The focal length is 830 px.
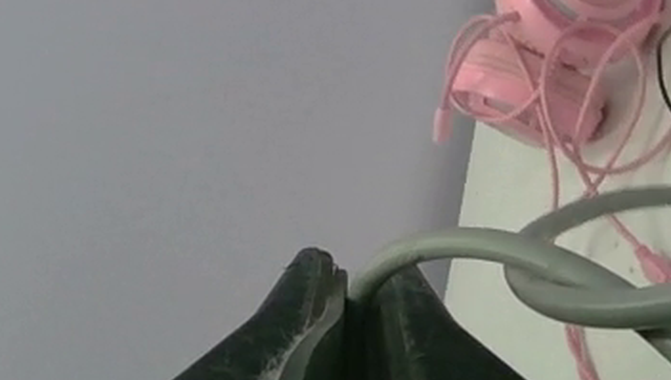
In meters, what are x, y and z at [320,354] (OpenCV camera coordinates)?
(-0.002, 0.019, 0.099)

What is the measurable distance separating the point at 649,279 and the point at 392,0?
0.47 meters

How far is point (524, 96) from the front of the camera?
0.51 m

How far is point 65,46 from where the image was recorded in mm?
757

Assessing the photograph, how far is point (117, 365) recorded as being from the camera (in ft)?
2.43

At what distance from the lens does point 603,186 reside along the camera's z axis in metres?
0.53

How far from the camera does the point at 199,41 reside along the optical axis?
785 mm

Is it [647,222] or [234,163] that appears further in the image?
[234,163]

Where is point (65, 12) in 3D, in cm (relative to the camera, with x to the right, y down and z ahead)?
(-24.4, -16.2, 76.0)

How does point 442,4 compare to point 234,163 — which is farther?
point 442,4

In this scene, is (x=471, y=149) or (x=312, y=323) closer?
(x=312, y=323)

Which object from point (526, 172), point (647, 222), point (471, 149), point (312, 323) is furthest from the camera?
point (471, 149)

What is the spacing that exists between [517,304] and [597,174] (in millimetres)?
128

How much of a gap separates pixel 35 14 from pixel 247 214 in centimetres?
26.3

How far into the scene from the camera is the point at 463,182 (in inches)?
32.66

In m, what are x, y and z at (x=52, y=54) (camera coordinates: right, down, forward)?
(-0.254, -0.123, 0.754)

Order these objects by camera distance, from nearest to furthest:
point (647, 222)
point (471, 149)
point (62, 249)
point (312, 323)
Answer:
1. point (312, 323)
2. point (647, 222)
3. point (62, 249)
4. point (471, 149)

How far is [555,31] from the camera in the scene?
1.590 feet

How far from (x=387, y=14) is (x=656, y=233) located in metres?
0.44

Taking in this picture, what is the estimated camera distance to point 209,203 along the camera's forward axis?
0.77 m

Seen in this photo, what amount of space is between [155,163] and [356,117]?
7.71 inches

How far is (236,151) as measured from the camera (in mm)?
783

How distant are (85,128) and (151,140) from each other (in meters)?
0.06
